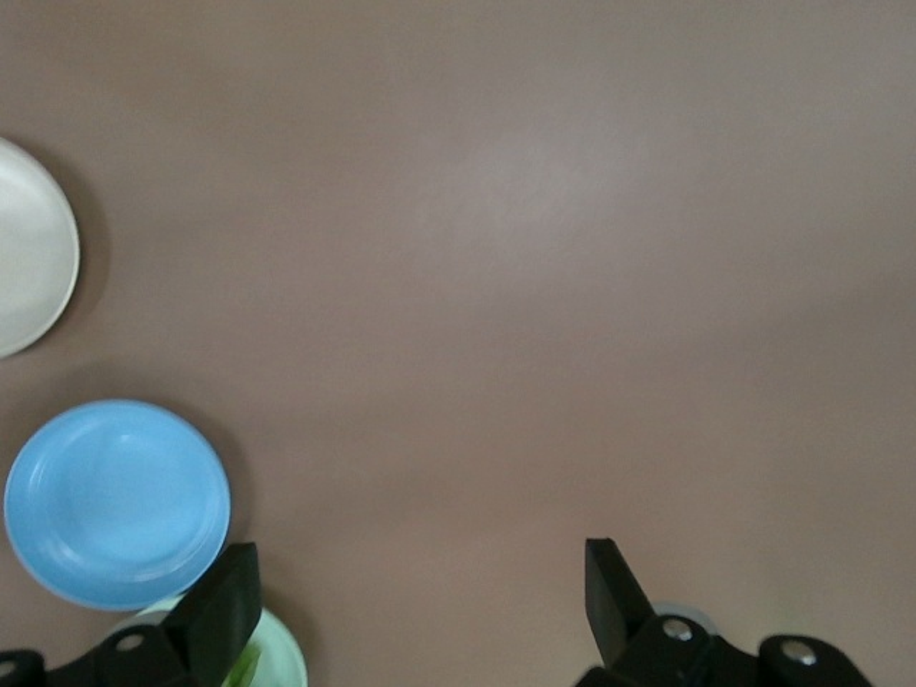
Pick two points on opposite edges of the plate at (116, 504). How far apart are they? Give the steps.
Actual span ≈ 19.2 cm
Opposite edges: (117, 401), (117, 608)
Span in the image = 608 - 401 = 207 px
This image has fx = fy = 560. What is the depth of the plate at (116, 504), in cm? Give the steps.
Distance = focal length * actual span / span in the image = 560 * 19.2 / 207 = 51.9 cm
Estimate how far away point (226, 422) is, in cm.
53.3
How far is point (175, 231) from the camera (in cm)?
51.0
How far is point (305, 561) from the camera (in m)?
0.56
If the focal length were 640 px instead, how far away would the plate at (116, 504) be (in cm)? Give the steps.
Distance = focal length * actual span / span in the image = 640 * 19.2 / 207 = 59.4 cm
